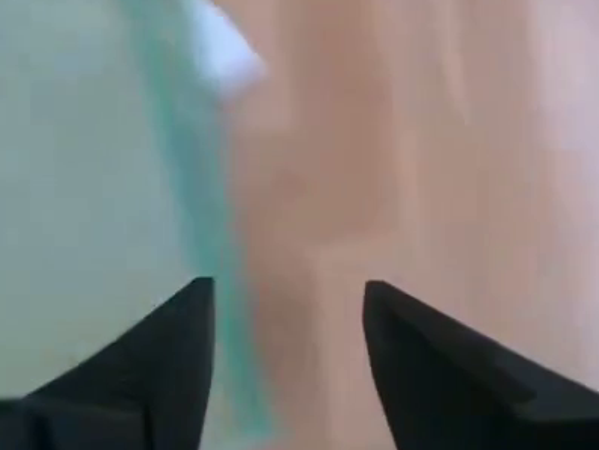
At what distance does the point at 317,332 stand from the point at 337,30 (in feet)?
0.43

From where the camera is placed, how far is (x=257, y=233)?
19.9 centimetres

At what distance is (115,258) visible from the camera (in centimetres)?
17.6

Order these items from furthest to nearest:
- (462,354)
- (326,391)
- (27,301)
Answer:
(326,391)
(27,301)
(462,354)

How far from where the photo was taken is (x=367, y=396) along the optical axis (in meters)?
0.21

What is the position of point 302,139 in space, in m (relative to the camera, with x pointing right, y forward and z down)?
(0.001, 0.210, -0.036)

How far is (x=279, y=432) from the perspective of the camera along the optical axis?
0.20 meters

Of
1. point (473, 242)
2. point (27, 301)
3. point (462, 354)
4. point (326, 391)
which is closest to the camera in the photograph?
point (462, 354)

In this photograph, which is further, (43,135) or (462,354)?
(43,135)

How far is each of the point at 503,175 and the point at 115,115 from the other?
0.18 metres

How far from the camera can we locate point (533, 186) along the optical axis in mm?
259

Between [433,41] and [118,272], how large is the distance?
180mm

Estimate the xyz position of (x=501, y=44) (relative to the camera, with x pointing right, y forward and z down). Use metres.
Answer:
(0.101, 0.258, -0.091)

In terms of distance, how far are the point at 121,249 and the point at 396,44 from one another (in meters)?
0.15

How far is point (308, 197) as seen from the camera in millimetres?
209

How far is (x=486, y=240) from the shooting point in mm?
245

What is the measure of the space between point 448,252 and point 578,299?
0.08 metres

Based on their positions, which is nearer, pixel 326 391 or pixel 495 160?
pixel 326 391

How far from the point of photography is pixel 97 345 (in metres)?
0.17

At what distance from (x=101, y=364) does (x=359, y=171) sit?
6.66 inches

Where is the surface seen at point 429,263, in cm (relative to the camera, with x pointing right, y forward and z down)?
(5.9, 23.1, 1.8)

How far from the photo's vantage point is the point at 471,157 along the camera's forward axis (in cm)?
24.5

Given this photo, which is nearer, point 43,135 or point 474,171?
point 43,135
